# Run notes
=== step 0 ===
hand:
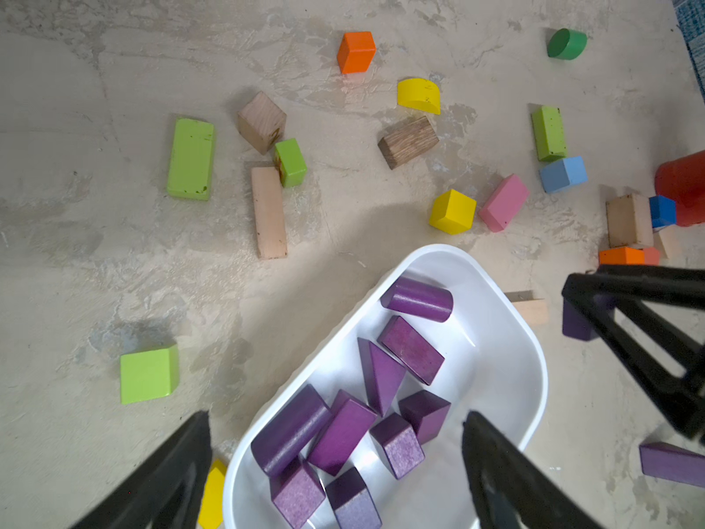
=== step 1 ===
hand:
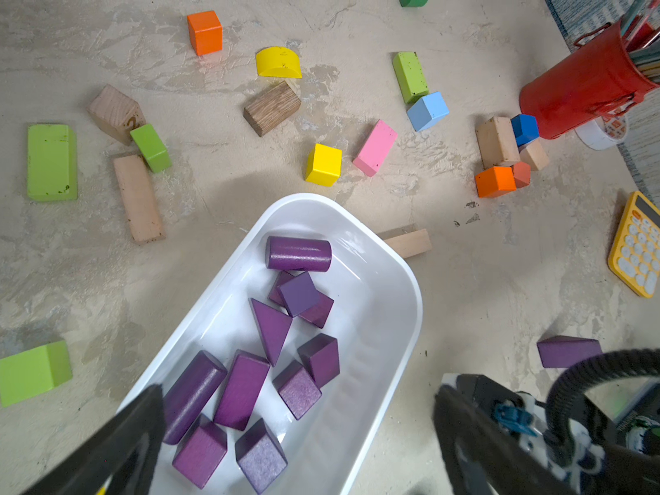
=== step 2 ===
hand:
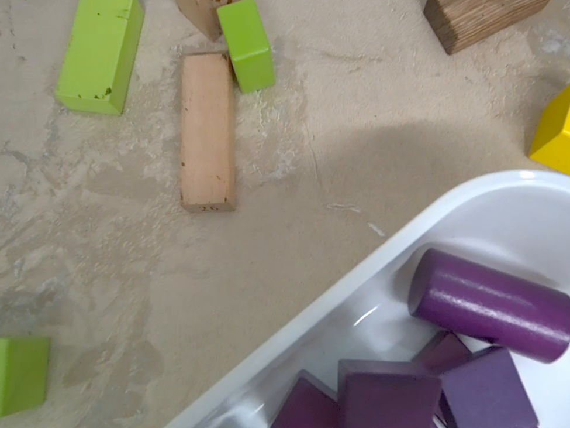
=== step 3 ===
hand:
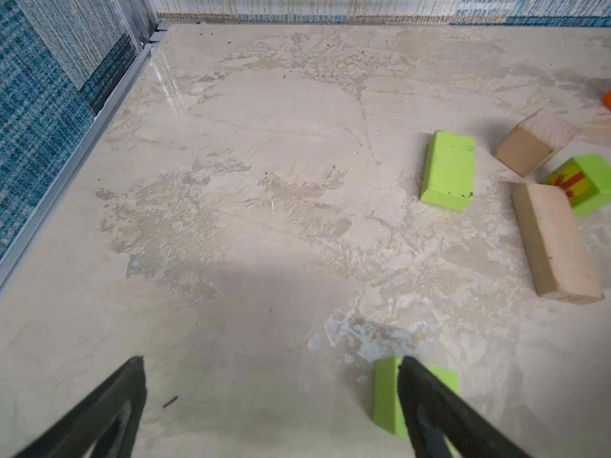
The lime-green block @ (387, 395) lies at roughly 131 millimetres from the camera.
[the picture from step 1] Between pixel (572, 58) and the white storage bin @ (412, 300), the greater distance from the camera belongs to pixel (572, 58).
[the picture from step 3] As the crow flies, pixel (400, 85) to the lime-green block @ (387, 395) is 259 millimetres.
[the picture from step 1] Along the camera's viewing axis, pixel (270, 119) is 281 millimetres out.
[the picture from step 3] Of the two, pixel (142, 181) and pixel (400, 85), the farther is pixel (400, 85).
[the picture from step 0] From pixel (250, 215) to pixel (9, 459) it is 221 millimetres.
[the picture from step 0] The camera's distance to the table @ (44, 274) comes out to 203 millimetres.
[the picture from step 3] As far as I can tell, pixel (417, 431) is 90 millimetres from the camera.
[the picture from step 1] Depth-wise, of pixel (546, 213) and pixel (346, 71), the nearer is pixel (346, 71).
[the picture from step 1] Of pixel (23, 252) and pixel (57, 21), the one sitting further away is pixel (57, 21).
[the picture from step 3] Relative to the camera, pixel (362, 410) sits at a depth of 144 millimetres.
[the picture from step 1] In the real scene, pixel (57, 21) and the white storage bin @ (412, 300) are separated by 415 millimetres, point to point.
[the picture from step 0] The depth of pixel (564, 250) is 361 millimetres.
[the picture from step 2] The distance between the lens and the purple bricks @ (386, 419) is 128 millimetres.
